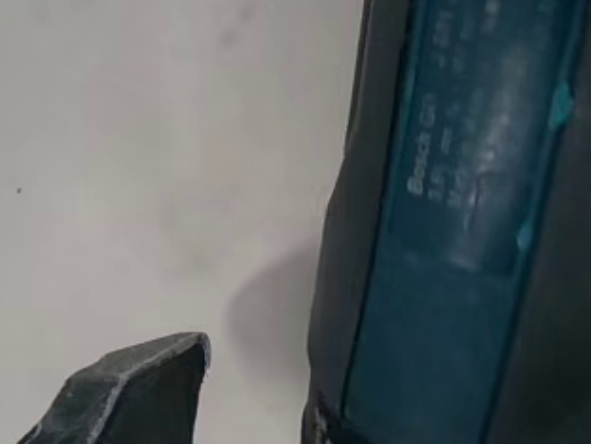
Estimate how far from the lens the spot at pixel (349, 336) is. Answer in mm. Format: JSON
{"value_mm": 78}
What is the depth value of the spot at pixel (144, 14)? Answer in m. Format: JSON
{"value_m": 0.099}
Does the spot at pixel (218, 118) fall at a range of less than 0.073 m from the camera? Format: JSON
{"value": false}
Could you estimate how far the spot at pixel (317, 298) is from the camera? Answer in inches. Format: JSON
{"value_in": 3.4}
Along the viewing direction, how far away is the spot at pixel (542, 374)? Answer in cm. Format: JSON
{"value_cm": 6.9}
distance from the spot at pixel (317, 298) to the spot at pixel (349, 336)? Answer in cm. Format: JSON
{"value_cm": 0.9}
